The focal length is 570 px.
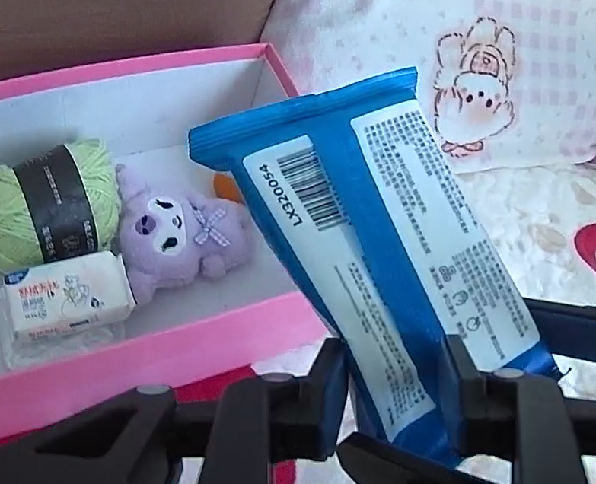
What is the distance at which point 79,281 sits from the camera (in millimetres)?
343

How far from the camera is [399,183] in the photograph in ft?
0.558

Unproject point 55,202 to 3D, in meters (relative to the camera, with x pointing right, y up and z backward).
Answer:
(-0.162, 0.025, -0.353)

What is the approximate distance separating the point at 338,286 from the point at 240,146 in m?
0.048

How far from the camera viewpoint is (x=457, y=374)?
0.112 m

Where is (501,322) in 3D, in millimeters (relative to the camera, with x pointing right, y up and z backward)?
(63, -26, -169)

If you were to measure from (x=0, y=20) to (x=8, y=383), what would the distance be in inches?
10.96

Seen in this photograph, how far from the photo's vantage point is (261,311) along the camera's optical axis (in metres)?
0.313

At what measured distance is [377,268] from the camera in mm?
160

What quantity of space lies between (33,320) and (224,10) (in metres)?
0.293

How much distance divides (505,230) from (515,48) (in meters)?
0.180

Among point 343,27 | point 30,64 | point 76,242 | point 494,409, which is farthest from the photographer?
point 343,27

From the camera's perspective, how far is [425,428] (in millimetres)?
154

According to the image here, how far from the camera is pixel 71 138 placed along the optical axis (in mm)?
413

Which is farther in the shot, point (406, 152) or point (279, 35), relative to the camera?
point (279, 35)

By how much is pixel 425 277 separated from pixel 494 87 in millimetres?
402

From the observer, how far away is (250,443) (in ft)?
0.265

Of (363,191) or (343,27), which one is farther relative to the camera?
(343,27)

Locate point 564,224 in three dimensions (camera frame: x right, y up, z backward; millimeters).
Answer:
(272, 17, -539)

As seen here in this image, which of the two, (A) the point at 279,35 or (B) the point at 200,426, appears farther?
(A) the point at 279,35

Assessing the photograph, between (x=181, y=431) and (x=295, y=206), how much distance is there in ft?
0.261

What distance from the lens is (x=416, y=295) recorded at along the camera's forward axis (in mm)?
162

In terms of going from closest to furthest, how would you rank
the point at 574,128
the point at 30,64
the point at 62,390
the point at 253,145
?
the point at 253,145, the point at 62,390, the point at 30,64, the point at 574,128
